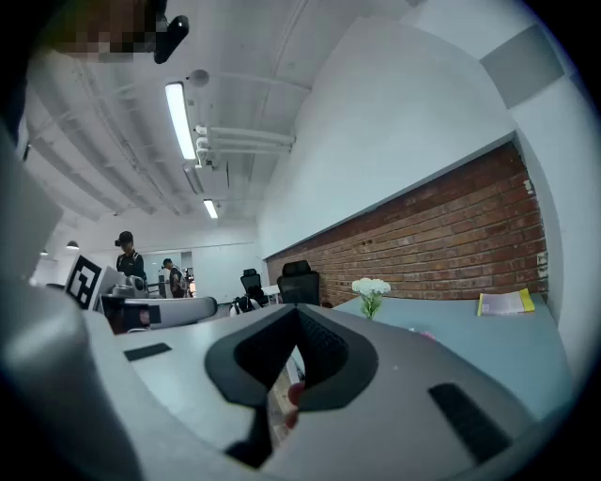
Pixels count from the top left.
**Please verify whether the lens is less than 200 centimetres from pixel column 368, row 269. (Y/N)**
Y

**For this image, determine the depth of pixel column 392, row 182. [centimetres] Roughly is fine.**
70 centimetres

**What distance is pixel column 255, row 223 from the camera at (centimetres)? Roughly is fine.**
509 centimetres

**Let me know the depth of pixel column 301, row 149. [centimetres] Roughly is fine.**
166 centimetres

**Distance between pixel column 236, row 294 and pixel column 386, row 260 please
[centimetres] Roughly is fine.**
462 centimetres

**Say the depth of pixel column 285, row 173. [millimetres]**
2267 millimetres

